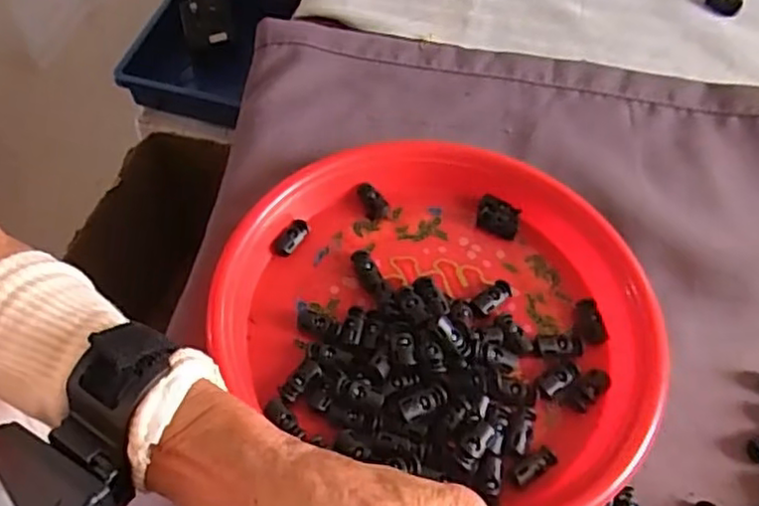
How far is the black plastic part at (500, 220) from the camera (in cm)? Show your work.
Endpoints: (476, 207), (519, 227)
Physical span ≈ 3.2 cm
Span in the image = √((519 − 476)² + (227 − 207)²) = 47 px
Focal length ≈ 670 px
Depth = focal length × physical span / span in the image = 670 × 3.2 / 47 = 45.6 cm
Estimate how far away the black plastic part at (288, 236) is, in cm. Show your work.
Endpoints: (305, 221), (276, 255)
Physical span ≈ 3.1 cm
Span in the image = √((305 − 276)² + (255 − 221)²) = 45 px
Depth = focal length × physical span / span in the image = 670 × 3.1 / 45 = 46.2 cm
